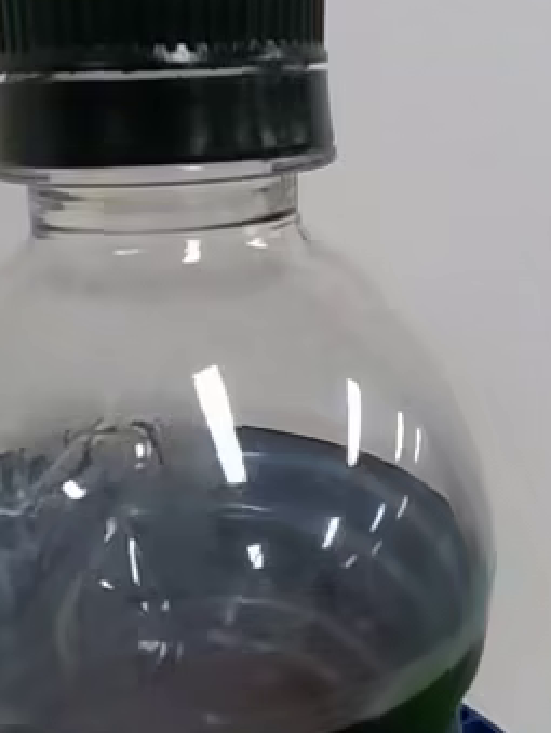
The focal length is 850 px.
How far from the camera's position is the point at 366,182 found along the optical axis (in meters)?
0.196

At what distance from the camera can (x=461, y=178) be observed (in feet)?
0.678

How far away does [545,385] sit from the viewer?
24.3 cm

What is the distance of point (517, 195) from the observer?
8.54 inches

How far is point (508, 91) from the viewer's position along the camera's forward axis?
20.6cm

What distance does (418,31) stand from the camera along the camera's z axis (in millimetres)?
190

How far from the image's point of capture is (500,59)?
0.203 m

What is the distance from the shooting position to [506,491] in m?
0.249

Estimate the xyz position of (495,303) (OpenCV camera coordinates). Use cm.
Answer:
(5.6, -1.5, 22.4)

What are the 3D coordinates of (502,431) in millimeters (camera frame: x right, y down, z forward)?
(62, 18, 240)

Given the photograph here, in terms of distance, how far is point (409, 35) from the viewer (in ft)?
0.623

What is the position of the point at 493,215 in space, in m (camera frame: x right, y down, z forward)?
(0.052, -0.036, 0.215)
